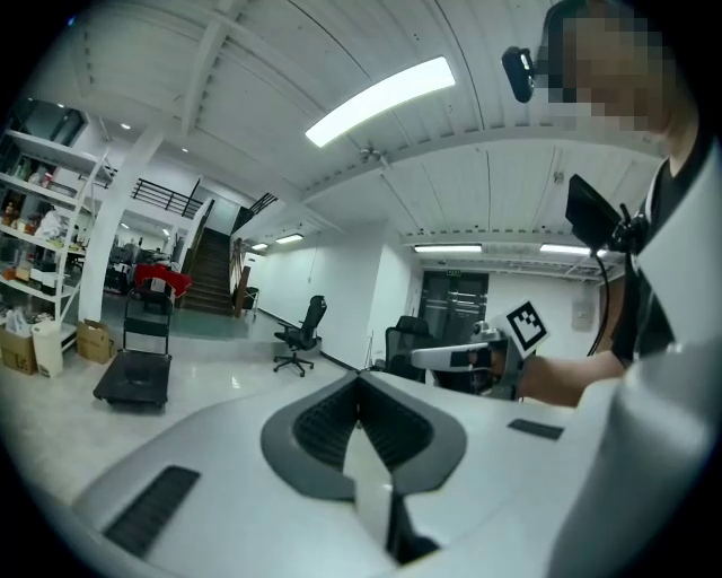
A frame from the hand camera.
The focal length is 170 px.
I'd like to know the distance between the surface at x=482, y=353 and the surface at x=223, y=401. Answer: 6.5 feet
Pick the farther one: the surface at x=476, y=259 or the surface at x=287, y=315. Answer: the surface at x=287, y=315
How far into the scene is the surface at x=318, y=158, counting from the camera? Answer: 6.1 feet
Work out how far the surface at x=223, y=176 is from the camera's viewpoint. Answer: 17.4 feet
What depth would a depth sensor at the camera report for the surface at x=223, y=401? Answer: 3.9 feet
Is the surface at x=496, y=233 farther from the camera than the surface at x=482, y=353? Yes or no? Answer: yes
